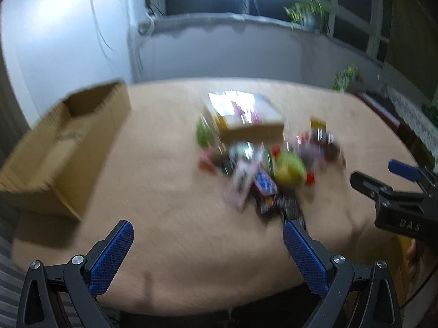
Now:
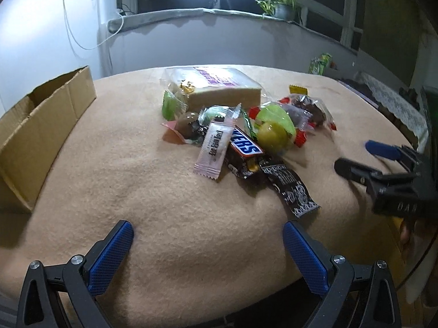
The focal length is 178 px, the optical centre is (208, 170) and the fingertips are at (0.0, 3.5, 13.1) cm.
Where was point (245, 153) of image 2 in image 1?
[264, 193]
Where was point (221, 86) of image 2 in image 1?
[249, 120]
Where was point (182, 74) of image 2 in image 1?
[214, 101]
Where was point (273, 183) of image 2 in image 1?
[282, 214]
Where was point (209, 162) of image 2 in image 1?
[236, 196]
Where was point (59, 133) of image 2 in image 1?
[101, 148]
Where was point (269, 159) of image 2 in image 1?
[283, 196]
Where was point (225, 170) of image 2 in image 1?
[247, 203]
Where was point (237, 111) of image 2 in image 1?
[261, 152]
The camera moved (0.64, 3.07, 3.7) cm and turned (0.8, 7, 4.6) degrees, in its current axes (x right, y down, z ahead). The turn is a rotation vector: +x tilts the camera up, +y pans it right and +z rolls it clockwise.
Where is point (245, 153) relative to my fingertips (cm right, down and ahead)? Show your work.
Match in image 1: (264, 193)
Lens distortion: small
Corrected for the turn = (264, 193) rotated by (-0.8, -7, -4.6) degrees = (243, 191)
Parallax in y = 191 − 153 = 38 px
Pixels from centre = 191 − 170 = 21 px
Depth = (focal length × move down − pixels from centre × move ahead) / parallax = (178 × 3.07 − 21 × 3.7) / 38 = (546.46 − 77.7) / 38 = 468.76 / 38 = 12.3 cm
Right of the camera = (x − centre x) × depth / focal length = (245 − 208) × 12.3 / 178 = 2.6 cm
Down from the camera = (y − centre y) × depth / focal length = (153 − 170) × 12.3 / 178 = -1.2 cm
Offset = (right, down, depth) − fingertips = (2.6, -1.2, 12.3) − (0.0, 3.5, 13.1) = (2.6, -4.7, -0.8) cm
Is that point where the fingertips would close? no
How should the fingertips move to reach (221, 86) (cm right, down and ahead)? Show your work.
Match in image 1: (249, 120)
Lens distortion: too large to triangulate
Depth by eye ≈ 18.2 cm
Right of the camera ≈ 1.4 cm
Down from the camera ≈ -9.3 cm
Offset = (right, down, depth) − fingertips = (1.4, -9.3, 18.2) − (0.0, 3.5, 13.1) = (1.4, -12.8, 5.1) cm
Is that point where the fingertips would close? no
